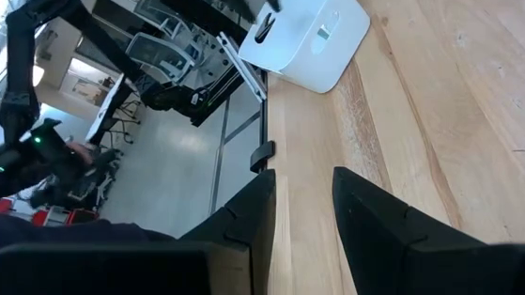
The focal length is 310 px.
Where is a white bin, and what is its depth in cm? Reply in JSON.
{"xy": [306, 50], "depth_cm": 37.1}
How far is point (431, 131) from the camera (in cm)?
27.5
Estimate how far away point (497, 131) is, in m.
0.232
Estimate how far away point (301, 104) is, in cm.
45.9
